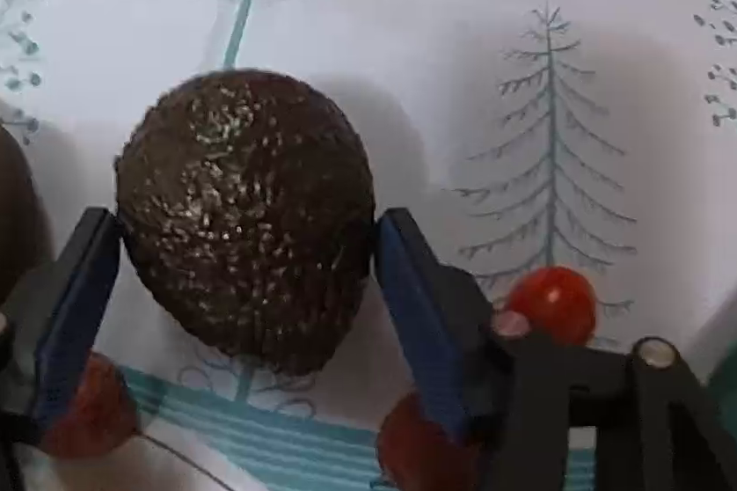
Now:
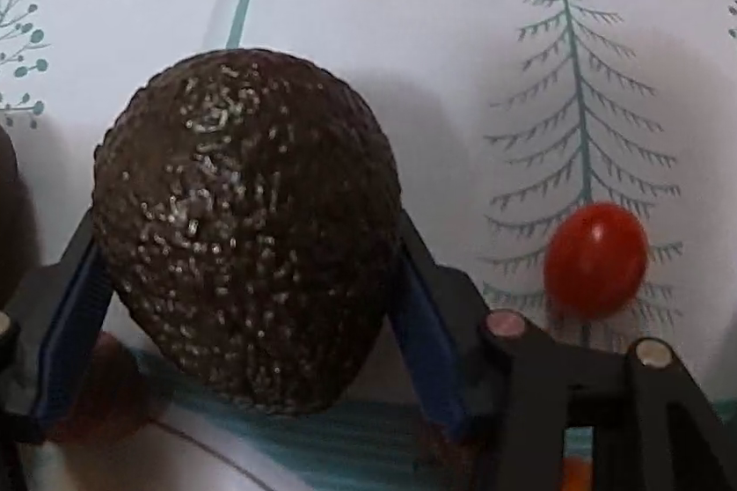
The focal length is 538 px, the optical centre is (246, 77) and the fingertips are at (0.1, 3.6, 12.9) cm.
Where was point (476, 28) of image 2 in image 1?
[459, 76]
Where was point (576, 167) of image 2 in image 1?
[541, 223]
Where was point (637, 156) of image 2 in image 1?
[599, 215]
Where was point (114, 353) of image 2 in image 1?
[106, 367]
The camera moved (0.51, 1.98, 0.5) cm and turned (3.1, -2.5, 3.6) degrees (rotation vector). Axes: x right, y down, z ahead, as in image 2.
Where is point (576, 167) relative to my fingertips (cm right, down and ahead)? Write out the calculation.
Match in image 1: (541, 223)
Lens distortion: too large to triangulate
Depth ≈ 12.6 cm
Right of the camera ≈ 9.0 cm
Down from the camera ≈ 2.5 cm
Offset = (right, down, depth) - fingertips = (9.0, 2.5, 12.6) - (0.1, 3.6, 12.9) = (8.9, -1.1, -0.3) cm
Would the fingertips close on that exact spot? no
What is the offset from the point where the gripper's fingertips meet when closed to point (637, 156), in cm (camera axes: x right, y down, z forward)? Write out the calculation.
Match in image 1: (599, 215)
Lens distortion: too large to triangulate
Depth ≈ 12.3 cm
Right of the camera ≈ 11.2 cm
Down from the camera ≈ 2.2 cm
Offset = (right, down, depth) - fingertips = (11.2, 2.2, 12.3) - (0.1, 3.6, 12.9) = (11.1, -1.4, -0.6) cm
Would the fingertips close on that exact spot? no
